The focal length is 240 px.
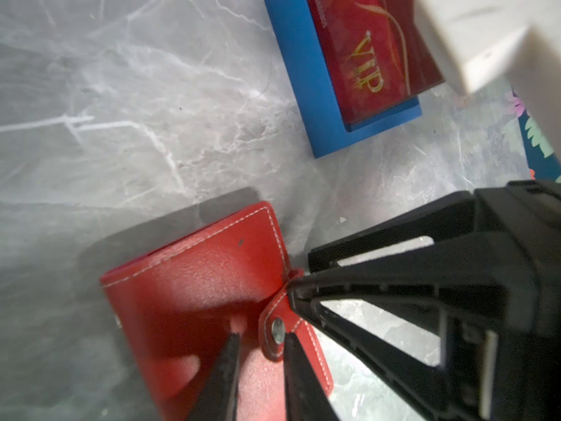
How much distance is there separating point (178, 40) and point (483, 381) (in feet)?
0.54

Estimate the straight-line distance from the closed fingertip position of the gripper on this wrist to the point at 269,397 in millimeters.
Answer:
33

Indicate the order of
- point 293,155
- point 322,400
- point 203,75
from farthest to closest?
1. point 293,155
2. point 203,75
3. point 322,400

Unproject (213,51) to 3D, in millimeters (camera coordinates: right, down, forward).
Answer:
(-35, -77, 119)

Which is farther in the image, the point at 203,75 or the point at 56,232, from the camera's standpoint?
the point at 203,75

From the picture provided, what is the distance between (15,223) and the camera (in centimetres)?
7.3

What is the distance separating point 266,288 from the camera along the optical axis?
0.362 ft

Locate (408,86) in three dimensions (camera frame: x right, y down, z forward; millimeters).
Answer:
(68, -62, 131)

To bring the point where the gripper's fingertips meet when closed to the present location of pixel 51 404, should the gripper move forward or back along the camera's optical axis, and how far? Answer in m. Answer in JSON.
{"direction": "back", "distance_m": 0.019}

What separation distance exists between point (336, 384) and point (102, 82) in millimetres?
195

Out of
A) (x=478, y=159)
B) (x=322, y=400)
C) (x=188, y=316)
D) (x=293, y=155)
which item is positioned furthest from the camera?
(x=478, y=159)

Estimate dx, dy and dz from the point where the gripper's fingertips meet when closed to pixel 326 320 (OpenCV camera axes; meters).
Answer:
(0.026, -0.008, 0.006)

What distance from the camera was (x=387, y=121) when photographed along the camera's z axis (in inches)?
5.37

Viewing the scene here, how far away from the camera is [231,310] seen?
0.10 meters

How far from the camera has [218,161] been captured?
0.12 metres

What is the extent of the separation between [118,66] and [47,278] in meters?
0.08

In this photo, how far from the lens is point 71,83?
8.5cm

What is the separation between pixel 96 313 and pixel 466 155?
365mm

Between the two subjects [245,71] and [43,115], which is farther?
[245,71]

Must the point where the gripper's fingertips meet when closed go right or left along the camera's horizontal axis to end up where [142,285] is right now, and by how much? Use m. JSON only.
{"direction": "left", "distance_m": 0.041}

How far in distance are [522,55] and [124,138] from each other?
0.451ft

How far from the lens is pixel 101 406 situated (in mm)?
82

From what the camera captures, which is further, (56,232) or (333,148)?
(333,148)

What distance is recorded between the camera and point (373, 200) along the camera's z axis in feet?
0.60

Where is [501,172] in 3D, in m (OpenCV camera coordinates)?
(0.315, -0.051, 0.359)

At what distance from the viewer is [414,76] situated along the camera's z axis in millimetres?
129

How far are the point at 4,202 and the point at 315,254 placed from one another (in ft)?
0.43
